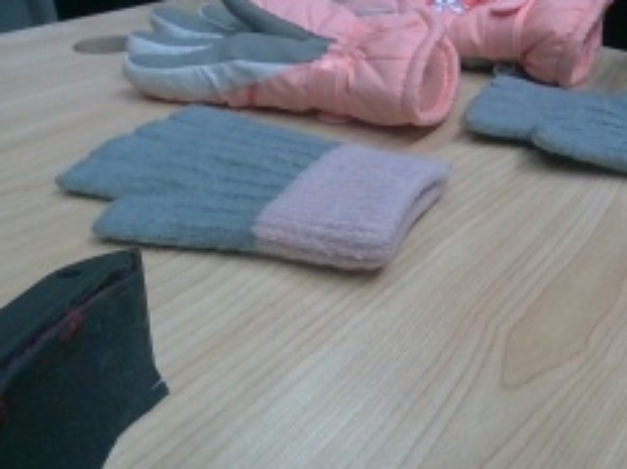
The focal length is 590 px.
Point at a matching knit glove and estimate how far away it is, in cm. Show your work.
Pixel: (222, 181)
Edge pixels: (79, 163), (428, 206)
Span in the image = √((428 - 79)² + (206 - 163)²) = 352 px
Physical span ≈ 15.5 cm
Depth = focal length · physical span / span in the image = 590 · 15.5 / 352 = 26.0 cm
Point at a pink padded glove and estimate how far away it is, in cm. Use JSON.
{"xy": [522, 23], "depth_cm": 36.5}
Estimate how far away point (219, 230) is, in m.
0.220
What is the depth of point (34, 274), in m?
0.210
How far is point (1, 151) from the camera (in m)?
0.290
